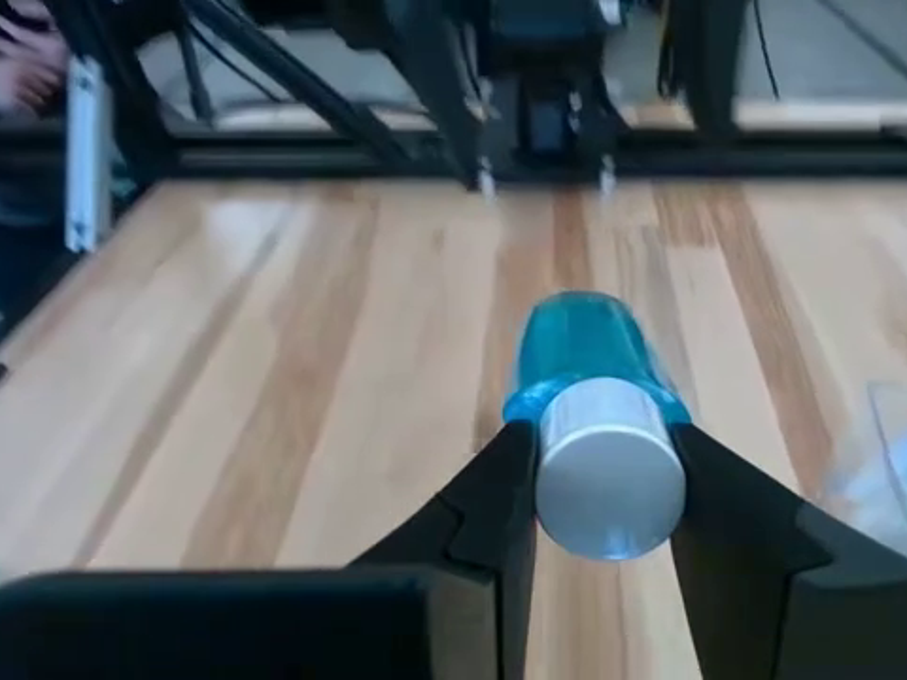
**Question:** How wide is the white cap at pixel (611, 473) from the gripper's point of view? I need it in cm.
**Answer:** 2.0 cm

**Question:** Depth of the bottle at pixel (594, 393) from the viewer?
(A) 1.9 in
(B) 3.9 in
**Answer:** B

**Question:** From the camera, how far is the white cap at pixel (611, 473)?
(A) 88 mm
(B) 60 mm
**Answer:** A

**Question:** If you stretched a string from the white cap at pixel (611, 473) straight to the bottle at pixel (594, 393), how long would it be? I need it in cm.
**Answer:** 1.6 cm

